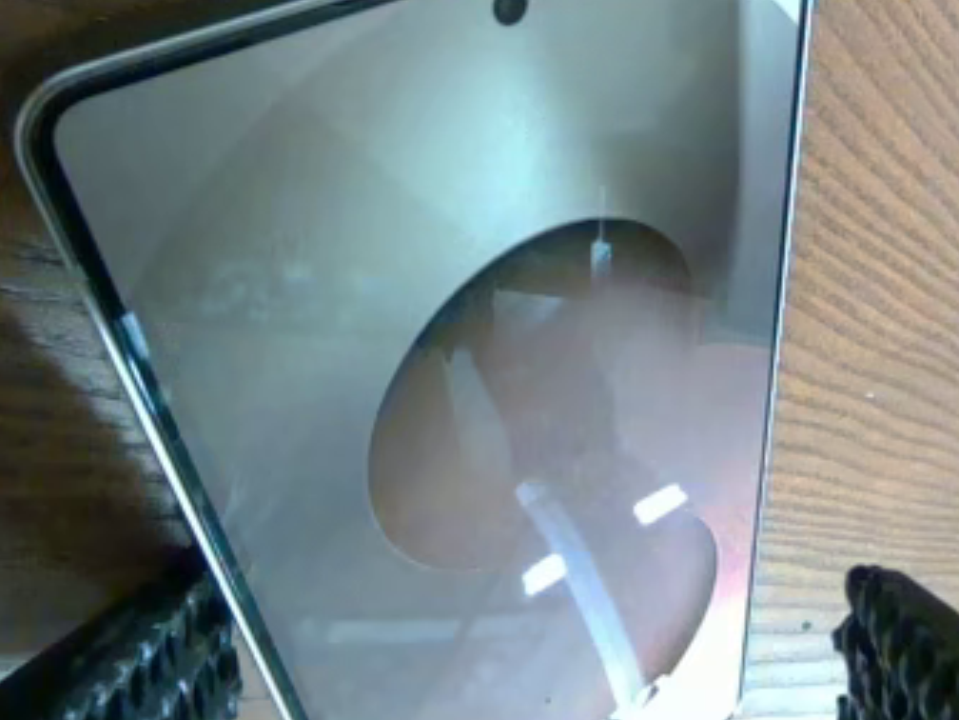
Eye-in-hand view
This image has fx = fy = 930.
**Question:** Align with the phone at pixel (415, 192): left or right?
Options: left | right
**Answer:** left

